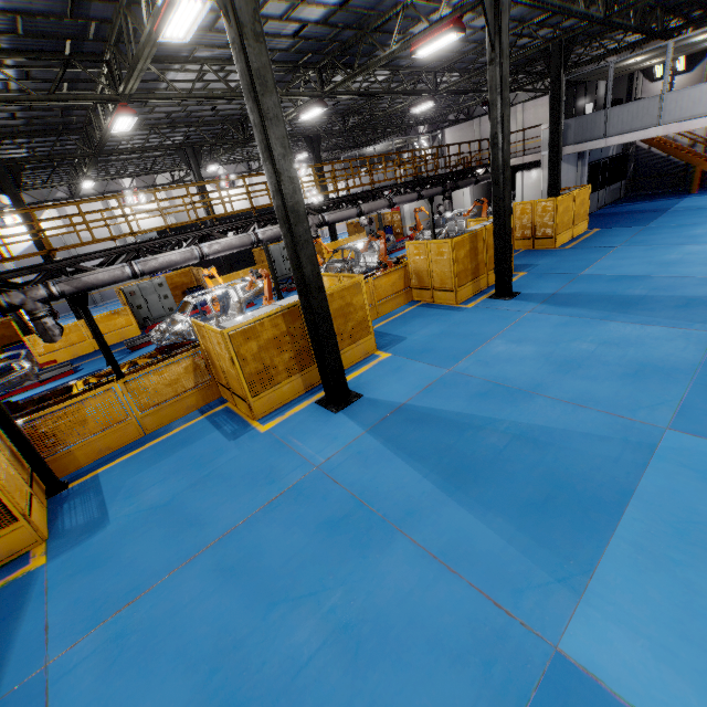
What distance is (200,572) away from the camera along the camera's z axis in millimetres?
4859

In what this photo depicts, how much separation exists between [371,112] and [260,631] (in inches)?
1170

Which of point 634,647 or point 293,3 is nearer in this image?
point 634,647

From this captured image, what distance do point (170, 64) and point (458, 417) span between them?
13.8m

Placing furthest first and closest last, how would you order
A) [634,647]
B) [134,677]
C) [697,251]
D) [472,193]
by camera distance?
[472,193] > [697,251] > [134,677] > [634,647]

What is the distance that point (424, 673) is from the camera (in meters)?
3.39

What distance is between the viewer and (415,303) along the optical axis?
44.3 ft

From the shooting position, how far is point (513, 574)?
4.03 m

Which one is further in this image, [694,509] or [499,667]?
[694,509]

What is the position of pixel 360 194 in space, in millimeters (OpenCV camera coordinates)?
(317, -7000, 15609)

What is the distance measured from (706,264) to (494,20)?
383 inches

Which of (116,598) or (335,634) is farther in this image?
(116,598)

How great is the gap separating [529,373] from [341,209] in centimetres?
1046

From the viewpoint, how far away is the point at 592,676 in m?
3.14

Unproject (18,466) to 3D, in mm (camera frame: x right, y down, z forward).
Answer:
(-6224, 2102, 6562)

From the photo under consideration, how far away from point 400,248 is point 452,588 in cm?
2265

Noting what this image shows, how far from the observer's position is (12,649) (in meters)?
4.42

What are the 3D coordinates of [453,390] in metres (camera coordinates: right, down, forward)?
(2.16, 0.80, 7.64)

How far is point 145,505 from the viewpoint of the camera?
20.7ft

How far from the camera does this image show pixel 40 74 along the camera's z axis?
10469 millimetres

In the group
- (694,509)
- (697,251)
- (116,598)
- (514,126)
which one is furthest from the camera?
(514,126)

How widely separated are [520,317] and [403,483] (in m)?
7.04

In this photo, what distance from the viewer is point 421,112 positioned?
2764 cm
